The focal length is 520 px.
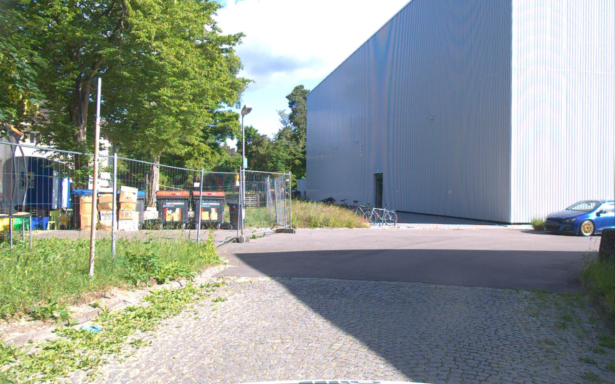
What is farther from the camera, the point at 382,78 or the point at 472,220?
the point at 382,78

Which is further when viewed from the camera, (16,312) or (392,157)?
(392,157)

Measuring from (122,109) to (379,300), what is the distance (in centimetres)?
1818

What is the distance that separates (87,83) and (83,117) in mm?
1375

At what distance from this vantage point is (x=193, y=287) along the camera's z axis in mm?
8199

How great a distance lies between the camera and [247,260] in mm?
11321

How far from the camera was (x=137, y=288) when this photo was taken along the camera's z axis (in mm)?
7715

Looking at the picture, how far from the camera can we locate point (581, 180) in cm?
2549

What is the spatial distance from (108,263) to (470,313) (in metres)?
5.24

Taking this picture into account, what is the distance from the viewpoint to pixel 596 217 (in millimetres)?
20048

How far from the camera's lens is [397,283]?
842 cm

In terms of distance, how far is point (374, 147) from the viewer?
44.1 m

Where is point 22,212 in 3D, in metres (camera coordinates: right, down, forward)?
(-6.55, 0.51, 11.69)

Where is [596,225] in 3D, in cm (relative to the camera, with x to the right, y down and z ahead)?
(1102, 135, 2008)

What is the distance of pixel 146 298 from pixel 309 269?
11.1 feet

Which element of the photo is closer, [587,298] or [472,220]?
[587,298]

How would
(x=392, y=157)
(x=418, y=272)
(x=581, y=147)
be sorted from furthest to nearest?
1. (x=392, y=157)
2. (x=581, y=147)
3. (x=418, y=272)

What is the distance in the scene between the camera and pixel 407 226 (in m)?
22.9

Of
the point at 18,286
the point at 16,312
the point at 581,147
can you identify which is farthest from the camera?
the point at 581,147

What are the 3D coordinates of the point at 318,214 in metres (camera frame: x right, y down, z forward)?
(0.26, 1.05, 22.22)

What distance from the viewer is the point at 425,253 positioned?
12601 mm

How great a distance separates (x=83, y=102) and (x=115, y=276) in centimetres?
1437

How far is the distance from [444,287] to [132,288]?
4.77 m
